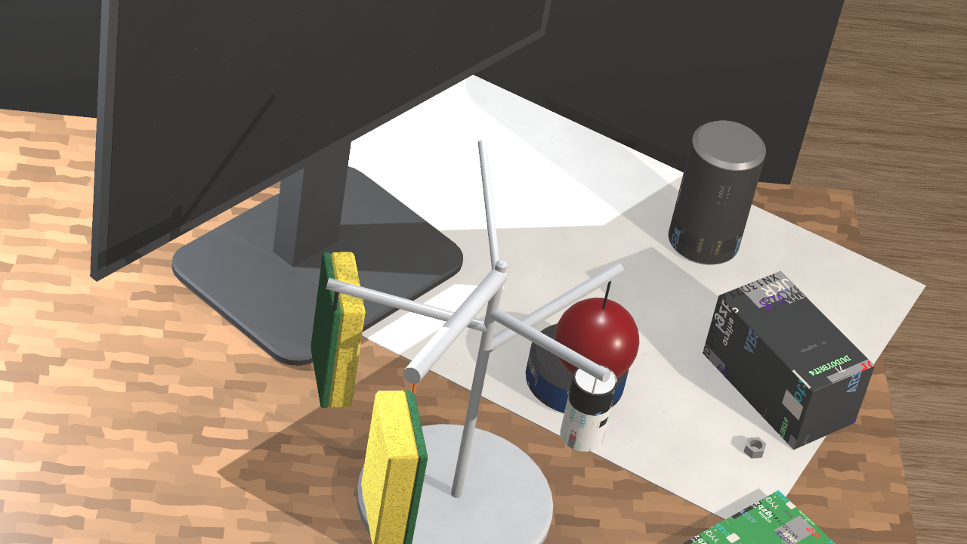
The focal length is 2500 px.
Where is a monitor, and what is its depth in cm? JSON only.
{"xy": [270, 120], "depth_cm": 199.2}
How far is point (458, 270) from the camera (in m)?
2.20
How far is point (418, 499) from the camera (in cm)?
172.4
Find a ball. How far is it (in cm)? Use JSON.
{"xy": [599, 334], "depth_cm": 191.5}
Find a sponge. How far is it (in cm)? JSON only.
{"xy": [337, 332], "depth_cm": 189.3}
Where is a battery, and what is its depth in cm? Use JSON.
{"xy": [587, 411], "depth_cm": 182.9}
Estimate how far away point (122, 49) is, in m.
1.80
